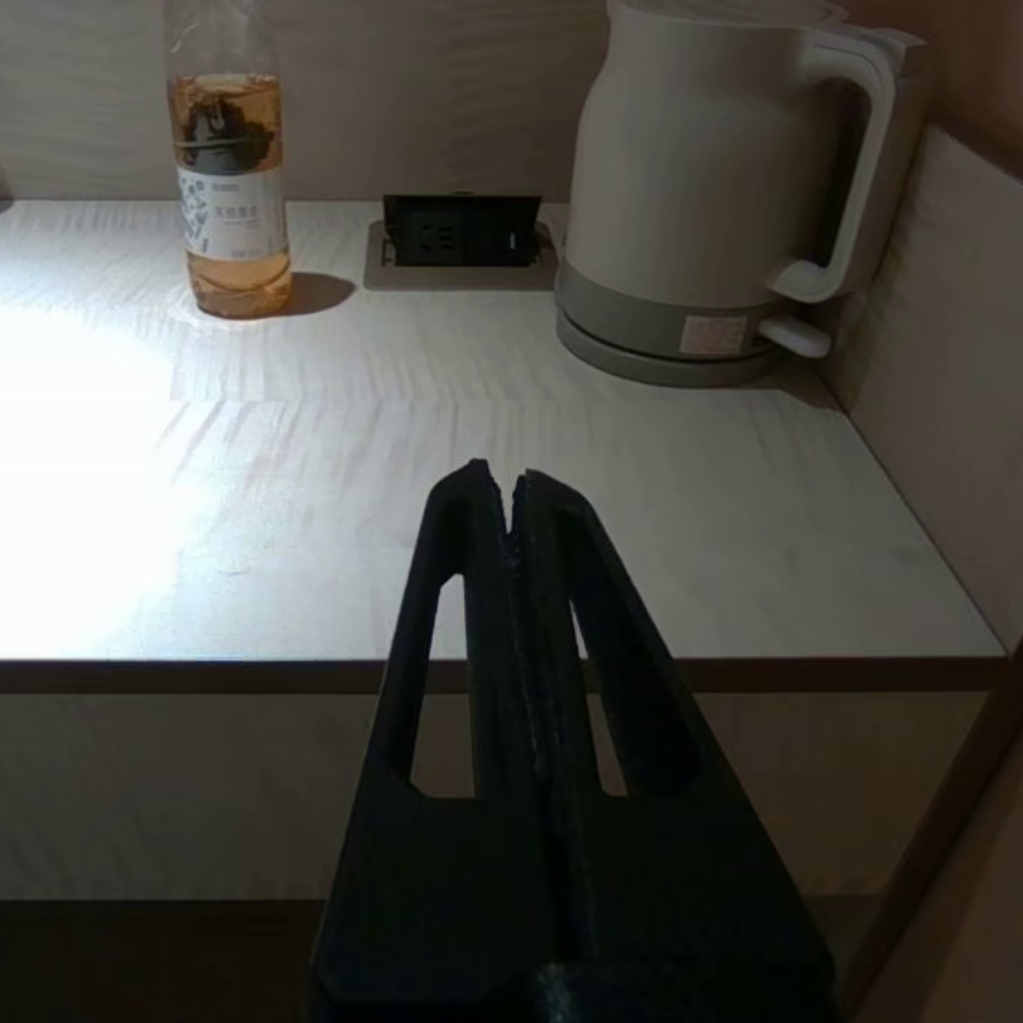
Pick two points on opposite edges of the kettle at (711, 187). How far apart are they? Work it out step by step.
Real size ≈ 16.8 cm
Endpoints: (574, 168), (891, 214)
Apparent size = √((891 - 574)² + (214 - 168)²) = 320 px
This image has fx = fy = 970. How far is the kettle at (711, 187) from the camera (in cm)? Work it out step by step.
Depth = focal length × real size / apparent size = 970 × 16.8 / 320 = 50.9 cm
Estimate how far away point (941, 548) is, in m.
0.440
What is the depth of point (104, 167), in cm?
77.1
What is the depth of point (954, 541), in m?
0.432
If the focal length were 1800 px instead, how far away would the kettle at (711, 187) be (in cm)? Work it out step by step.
Depth = focal length × real size / apparent size = 1800 × 16.8 / 320 = 94.5 cm
